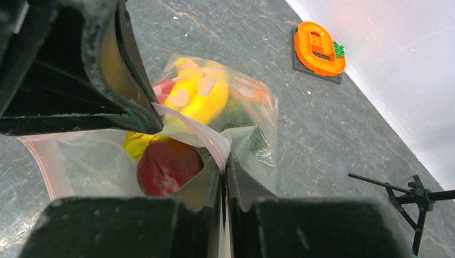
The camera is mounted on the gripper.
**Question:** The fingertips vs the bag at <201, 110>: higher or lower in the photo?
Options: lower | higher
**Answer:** lower

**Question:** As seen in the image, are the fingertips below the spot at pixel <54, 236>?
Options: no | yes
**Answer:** no

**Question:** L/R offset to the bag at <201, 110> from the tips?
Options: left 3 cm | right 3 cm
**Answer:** left 3 cm

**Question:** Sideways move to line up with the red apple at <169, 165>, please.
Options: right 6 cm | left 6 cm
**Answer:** left 6 cm

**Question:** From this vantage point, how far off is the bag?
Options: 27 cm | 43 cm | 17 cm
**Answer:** 27 cm

